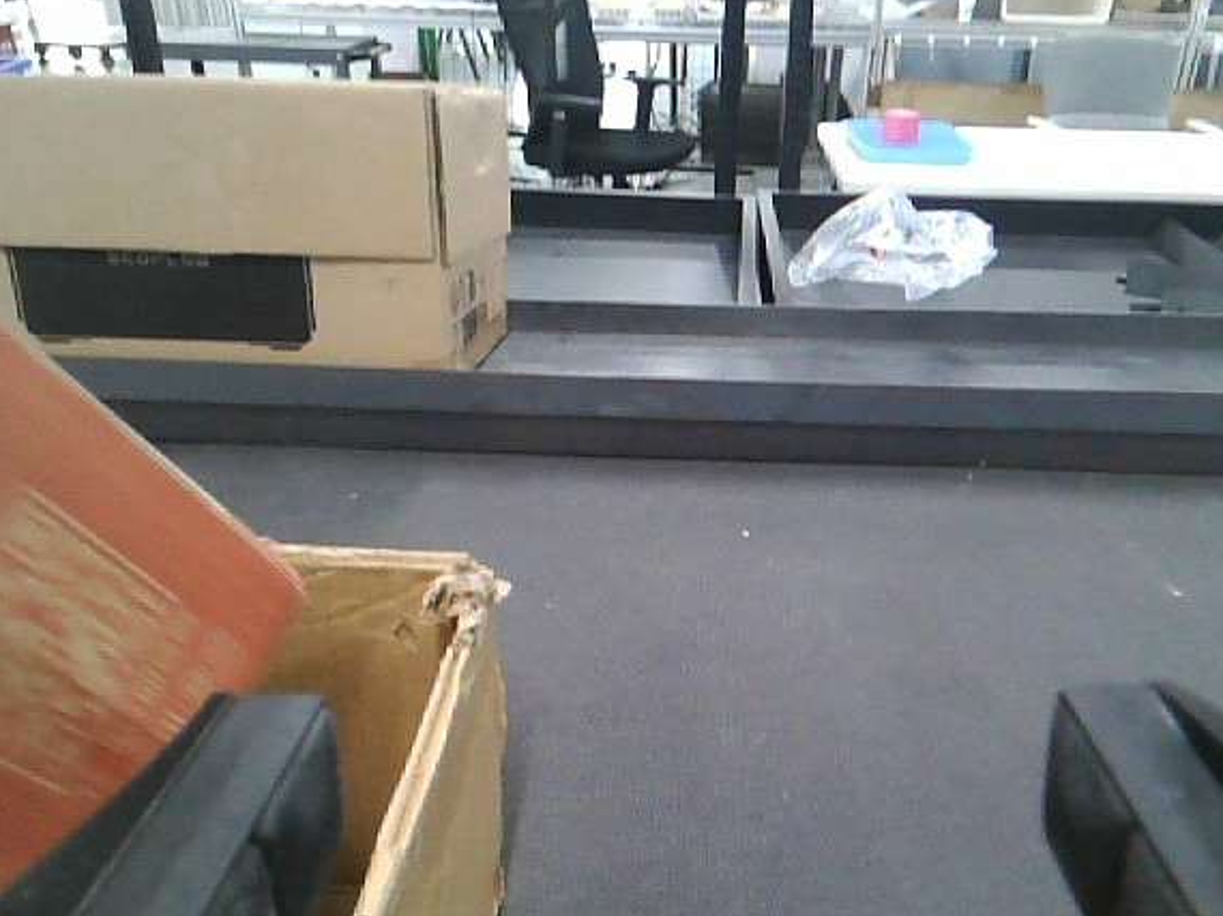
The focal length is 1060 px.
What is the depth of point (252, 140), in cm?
82.4
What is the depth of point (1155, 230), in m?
1.84
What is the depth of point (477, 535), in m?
0.80
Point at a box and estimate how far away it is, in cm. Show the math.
Position in the image: (243, 222)
Edges: (246, 361), (253, 80)
Span in the image = sqrt((253 - 246)**2 + (361 - 80)**2) = 281 px
True span ~ 22.9 cm
Depth = focal length * true span / span in the image = 1060 * 22.9 / 281 = 86.4 cm
